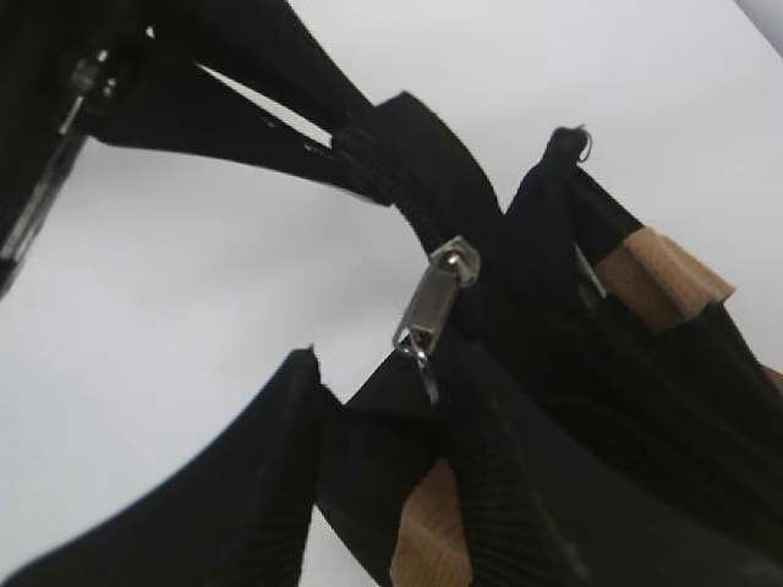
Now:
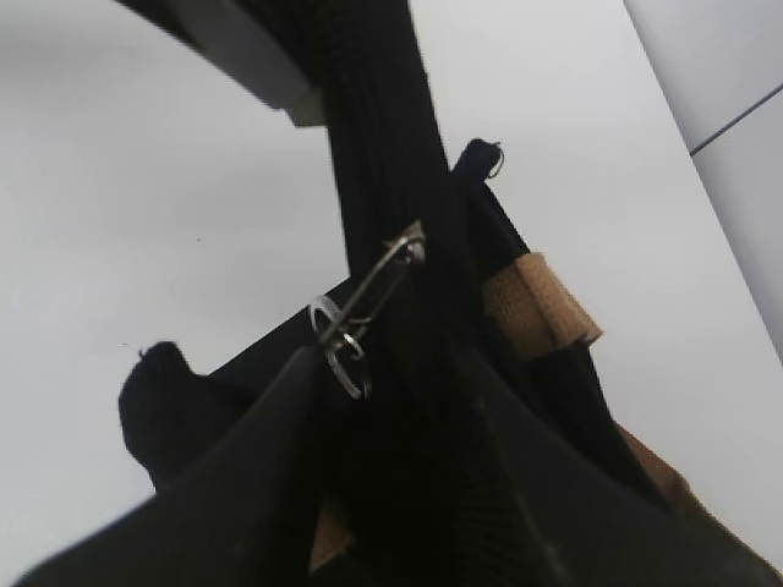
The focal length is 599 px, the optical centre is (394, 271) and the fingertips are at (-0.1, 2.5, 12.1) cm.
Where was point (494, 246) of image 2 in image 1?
[601, 227]
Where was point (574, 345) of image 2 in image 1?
[703, 313]
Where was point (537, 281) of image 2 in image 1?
[649, 258]
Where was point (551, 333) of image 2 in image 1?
[674, 307]
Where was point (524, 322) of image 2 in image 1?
[647, 297]
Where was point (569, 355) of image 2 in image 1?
[698, 324]
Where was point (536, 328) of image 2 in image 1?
[660, 302]
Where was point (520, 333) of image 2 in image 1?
[647, 307]
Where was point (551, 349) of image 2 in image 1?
[679, 322]
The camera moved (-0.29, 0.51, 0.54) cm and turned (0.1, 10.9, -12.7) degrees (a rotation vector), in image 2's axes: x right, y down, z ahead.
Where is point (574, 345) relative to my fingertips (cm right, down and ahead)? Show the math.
In image 1: (703, 313)
Lens distortion: small, but there's too little parallax to triangulate reliably
Depth ≈ 15.7 cm
Right of the camera = (x − centre x) × depth / focal length = (574 − 394) × 15.7 / 599 = 4.7 cm
Down from the camera = (y − centre y) × depth / focal length = (345 − 271) × 15.7 / 599 = 1.9 cm
Offset = (right, down, depth) − fingertips = (4.7, 1.9, 15.7) − (-0.1, 2.5, 12.1) = (4.8, -0.6, 3.6) cm
Between the fingers? no
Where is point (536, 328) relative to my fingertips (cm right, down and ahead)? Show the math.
In image 1: (660, 302)
Lens distortion: small
Corrected for the turn = (660, 302) rotated by (-0.1, -10.9, 12.7) degrees = (521, 343)
Disparity in x = 521 − 536 = -15 px
Pixels from centre = 521 − 394 = 127 px
Depth = (focal length × move right − pixels from centre × move ahead) / disparity = (599 × (-0.29) − 127 × 0.54) / (-15) = (-173.71 − 68.58) / (-15) = -242.29 / (-15) = 16.2 cm
Right of the camera = (x − centre x) × depth / focal length = (536 − 394) × 16.2 / 599 = 3.8 cm
Down from the camera = (y − centre y) × depth / focal length = (328 − 271) × 16.2 / 599 = 1.5 cm
Offset = (right, down, depth) − fingertips = (3.8, 1.5, 16.2) − (-0.1, 2.5, 12.1) = (3.9, -1.0, 4.1) cm
Between the fingers? no
